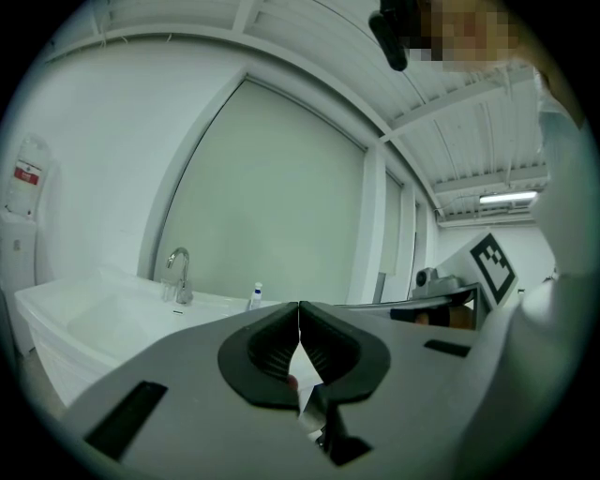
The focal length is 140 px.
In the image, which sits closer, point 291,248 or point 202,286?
point 202,286

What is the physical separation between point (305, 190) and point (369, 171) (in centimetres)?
92.9

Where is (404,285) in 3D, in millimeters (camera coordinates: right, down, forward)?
(1501, 660, 1668)

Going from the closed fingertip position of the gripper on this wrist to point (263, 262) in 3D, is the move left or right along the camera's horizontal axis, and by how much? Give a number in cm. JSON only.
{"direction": "left", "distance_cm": 23.2}

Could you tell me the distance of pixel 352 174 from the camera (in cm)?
135.2

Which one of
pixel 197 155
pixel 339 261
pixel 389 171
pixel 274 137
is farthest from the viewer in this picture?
pixel 389 171

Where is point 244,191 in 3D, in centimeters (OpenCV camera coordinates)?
(-34.5, -30.2, 84.2)

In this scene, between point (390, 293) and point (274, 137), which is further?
point (390, 293)

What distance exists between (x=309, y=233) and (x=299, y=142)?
30.88 inches

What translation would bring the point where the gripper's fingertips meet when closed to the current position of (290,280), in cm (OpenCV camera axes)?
(-6.7, 24.6, 87.2)

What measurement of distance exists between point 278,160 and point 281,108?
1.891 ft

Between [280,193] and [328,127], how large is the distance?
99.6cm

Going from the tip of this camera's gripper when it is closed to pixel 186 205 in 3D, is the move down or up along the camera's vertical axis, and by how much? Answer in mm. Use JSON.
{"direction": "up", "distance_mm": 245}

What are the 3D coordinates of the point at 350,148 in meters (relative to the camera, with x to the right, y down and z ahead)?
(0.581, -1.016, 1.372)

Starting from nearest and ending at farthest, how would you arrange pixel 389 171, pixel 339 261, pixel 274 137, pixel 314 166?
pixel 274 137
pixel 314 166
pixel 339 261
pixel 389 171

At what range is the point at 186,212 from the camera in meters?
0.677

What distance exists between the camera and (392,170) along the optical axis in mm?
1762

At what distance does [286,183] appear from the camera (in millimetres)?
987

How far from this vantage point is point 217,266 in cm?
75.9

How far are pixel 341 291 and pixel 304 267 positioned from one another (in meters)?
0.489

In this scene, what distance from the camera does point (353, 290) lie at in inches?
49.70

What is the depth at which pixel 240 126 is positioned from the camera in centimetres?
81.8

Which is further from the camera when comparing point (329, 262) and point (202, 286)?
point (329, 262)

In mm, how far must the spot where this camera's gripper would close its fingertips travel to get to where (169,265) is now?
543

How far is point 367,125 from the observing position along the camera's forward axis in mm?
1301

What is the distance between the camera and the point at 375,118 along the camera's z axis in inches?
45.37

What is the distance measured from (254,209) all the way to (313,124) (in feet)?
3.438
